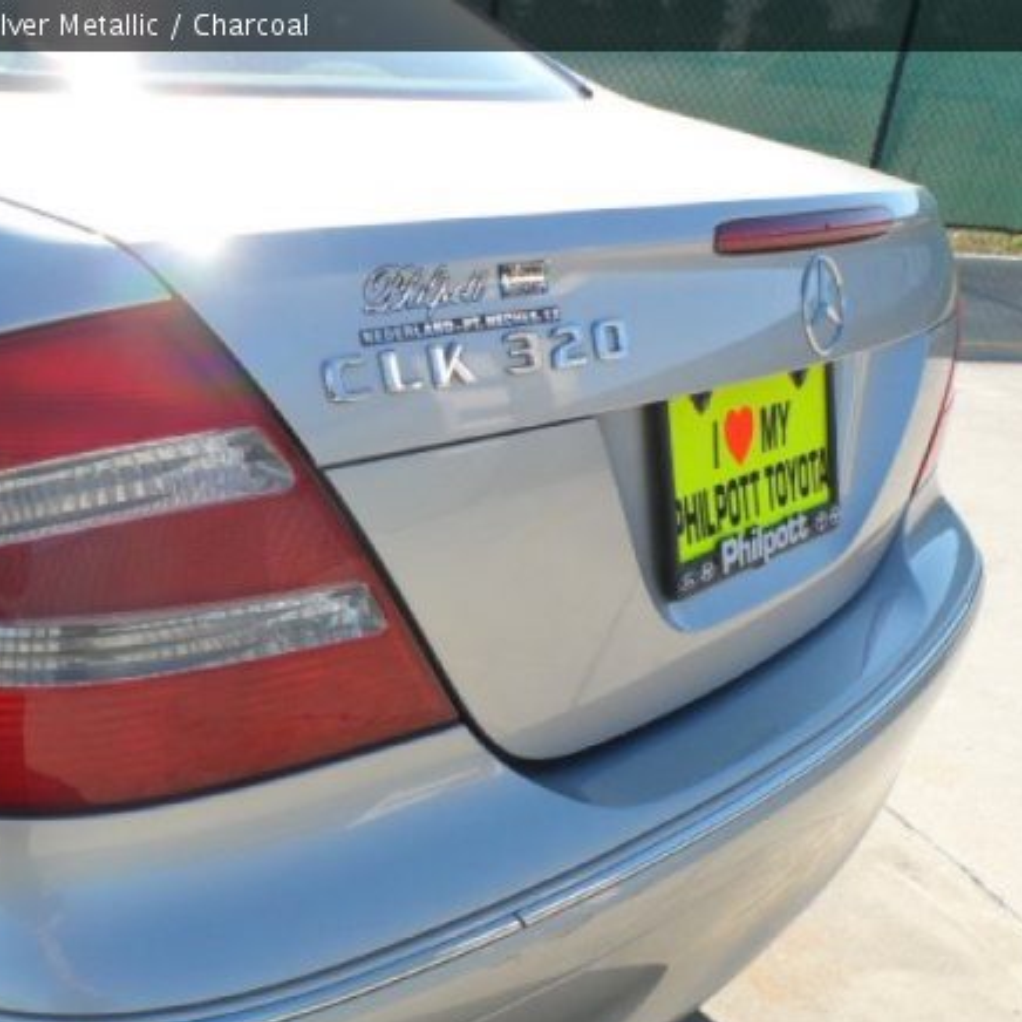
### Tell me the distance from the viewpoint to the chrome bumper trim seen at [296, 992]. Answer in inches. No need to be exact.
60

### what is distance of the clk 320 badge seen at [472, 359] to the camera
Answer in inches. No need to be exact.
63

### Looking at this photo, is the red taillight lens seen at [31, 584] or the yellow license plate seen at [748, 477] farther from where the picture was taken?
yellow license plate

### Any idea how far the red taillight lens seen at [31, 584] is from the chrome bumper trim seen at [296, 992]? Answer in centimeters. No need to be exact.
30

